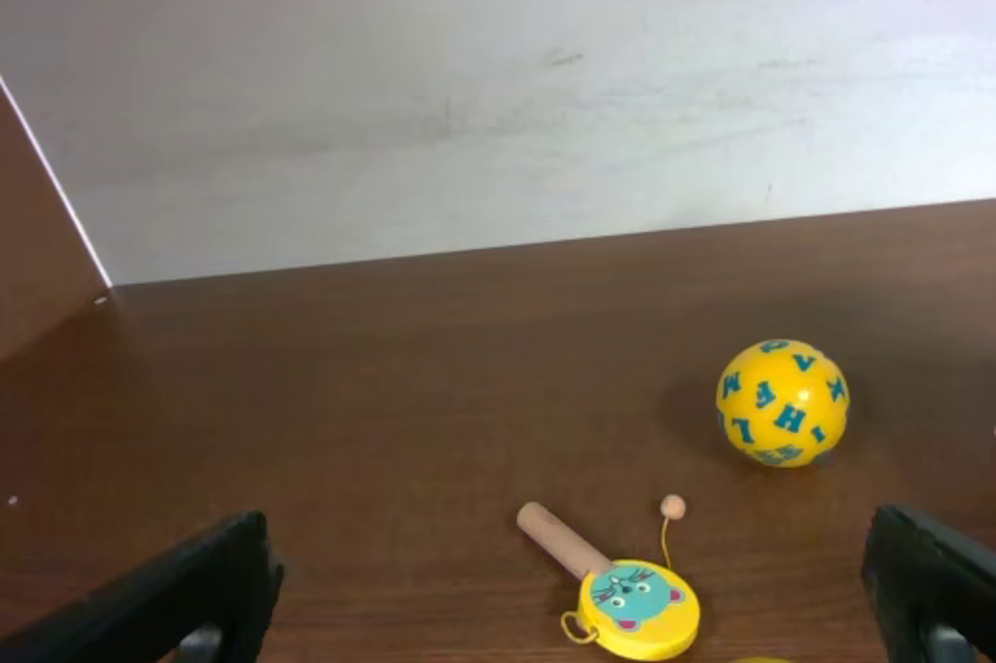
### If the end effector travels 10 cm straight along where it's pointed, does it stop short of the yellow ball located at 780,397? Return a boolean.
True

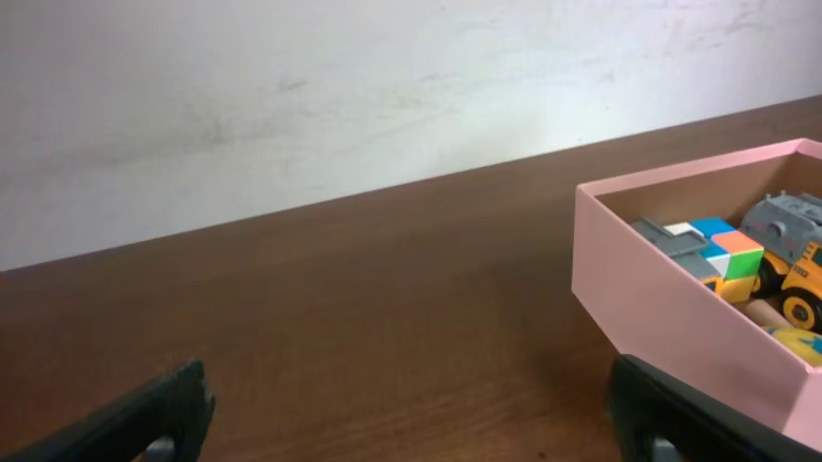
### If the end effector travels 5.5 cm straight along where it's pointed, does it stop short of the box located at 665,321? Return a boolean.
True

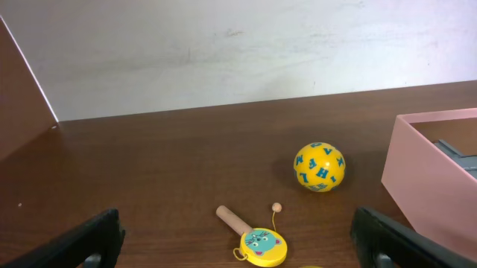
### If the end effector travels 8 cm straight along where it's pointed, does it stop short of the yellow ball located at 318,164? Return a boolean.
True

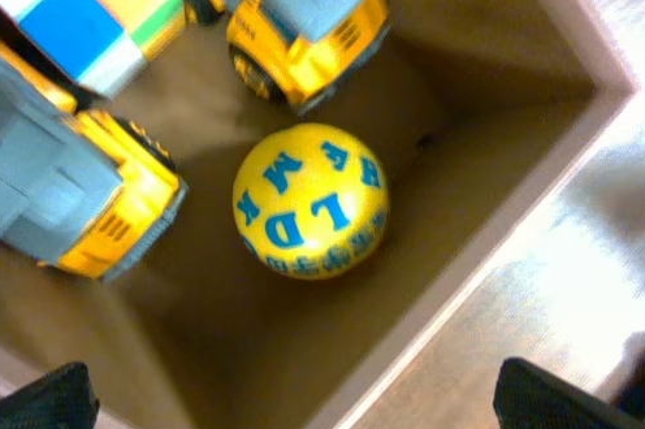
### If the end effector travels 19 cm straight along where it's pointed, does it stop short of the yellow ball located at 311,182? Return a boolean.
False

